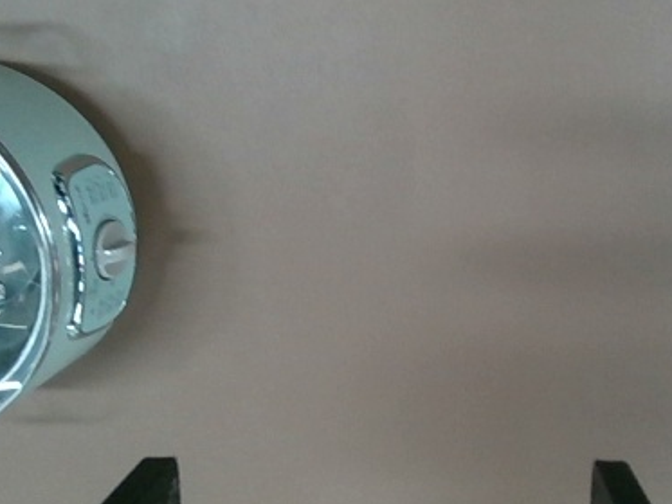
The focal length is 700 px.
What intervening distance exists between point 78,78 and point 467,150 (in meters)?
0.30

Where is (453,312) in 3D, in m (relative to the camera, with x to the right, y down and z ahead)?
(0.095, 0.049, 0.561)

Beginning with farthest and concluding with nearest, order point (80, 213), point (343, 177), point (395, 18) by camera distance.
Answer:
point (343, 177) → point (395, 18) → point (80, 213)

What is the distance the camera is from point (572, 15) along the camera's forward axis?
19.39 inches

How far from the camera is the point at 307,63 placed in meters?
0.53

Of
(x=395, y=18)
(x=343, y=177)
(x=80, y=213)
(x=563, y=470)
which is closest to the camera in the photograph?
(x=80, y=213)

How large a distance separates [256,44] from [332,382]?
27.6cm

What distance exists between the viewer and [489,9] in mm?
500

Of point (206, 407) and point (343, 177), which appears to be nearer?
point (343, 177)

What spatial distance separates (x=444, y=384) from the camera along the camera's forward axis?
1.893 feet

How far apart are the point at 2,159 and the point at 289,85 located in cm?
20.1

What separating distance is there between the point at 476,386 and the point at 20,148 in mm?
374

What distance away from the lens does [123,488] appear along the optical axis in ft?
0.47

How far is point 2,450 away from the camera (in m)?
0.64

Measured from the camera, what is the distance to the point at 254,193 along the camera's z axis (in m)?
0.56

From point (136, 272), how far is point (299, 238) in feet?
0.45

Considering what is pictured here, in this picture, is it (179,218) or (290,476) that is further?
(290,476)

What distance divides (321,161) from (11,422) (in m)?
0.35

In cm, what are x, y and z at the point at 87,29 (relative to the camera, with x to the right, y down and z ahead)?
(-18.3, -16.6, 54.3)

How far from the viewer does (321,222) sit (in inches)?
21.91

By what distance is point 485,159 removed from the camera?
527 millimetres

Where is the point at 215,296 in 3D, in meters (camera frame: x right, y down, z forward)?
(-0.096, 0.035, 0.584)
